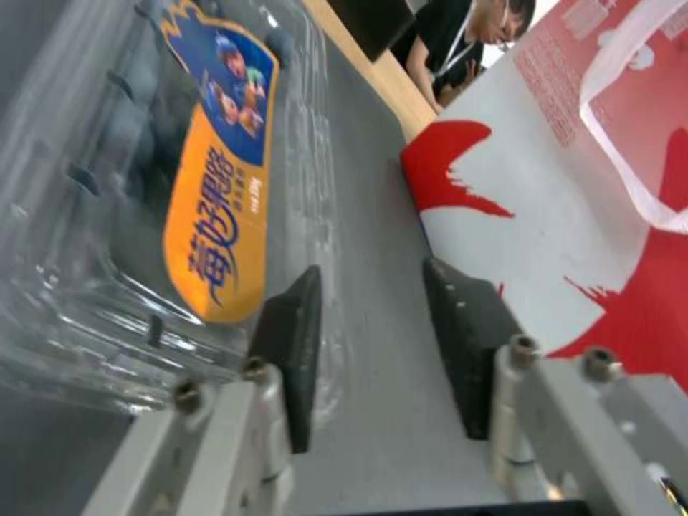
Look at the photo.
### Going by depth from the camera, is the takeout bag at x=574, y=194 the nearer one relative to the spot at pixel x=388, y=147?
Yes

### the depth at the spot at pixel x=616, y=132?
About 0.253 m

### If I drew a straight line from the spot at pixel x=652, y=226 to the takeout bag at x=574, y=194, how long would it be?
About 0.051 m

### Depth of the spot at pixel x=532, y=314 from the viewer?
About 0.282 m

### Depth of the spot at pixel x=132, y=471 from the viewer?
About 0.060 m

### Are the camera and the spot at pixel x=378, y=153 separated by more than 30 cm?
Yes

